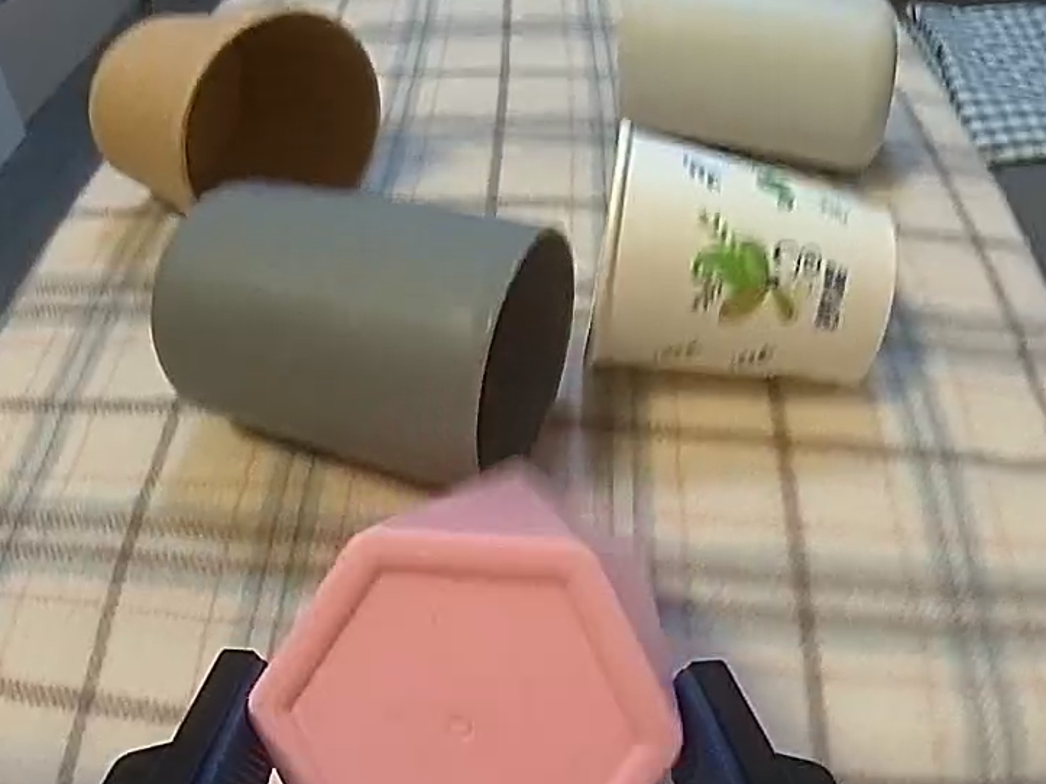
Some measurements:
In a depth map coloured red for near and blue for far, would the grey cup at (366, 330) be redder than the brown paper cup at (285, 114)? yes
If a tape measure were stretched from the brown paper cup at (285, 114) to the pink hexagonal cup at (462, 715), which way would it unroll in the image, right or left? right
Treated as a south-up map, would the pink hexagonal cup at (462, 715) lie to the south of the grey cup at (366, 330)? no
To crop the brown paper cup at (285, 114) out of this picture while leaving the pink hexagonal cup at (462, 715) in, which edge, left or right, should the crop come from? left
